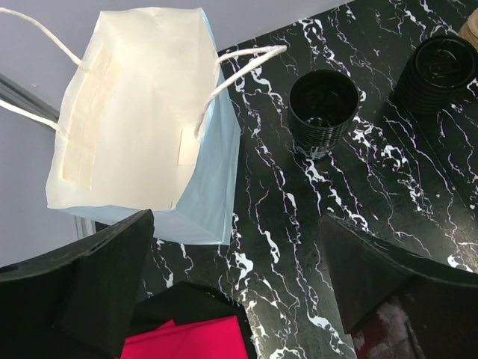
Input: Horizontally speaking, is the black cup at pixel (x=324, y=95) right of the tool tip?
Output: yes
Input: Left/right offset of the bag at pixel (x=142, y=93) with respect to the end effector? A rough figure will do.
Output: The lateral offset of the bag at pixel (x=142, y=93) from the gripper fingertips is 133 millimetres to the left.
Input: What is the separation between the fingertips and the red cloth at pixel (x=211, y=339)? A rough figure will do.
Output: The red cloth lies roughly 321 millimetres from the fingertips.
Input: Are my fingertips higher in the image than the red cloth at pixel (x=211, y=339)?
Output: Yes.
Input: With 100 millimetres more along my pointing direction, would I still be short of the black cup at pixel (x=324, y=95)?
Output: yes
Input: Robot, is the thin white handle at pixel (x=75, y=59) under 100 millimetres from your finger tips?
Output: no
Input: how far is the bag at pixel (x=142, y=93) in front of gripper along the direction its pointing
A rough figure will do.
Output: The forward offset of the bag at pixel (x=142, y=93) from the gripper's fingertips along the tool axis is 264 millimetres.
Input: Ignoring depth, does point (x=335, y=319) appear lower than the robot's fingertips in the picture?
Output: Yes.
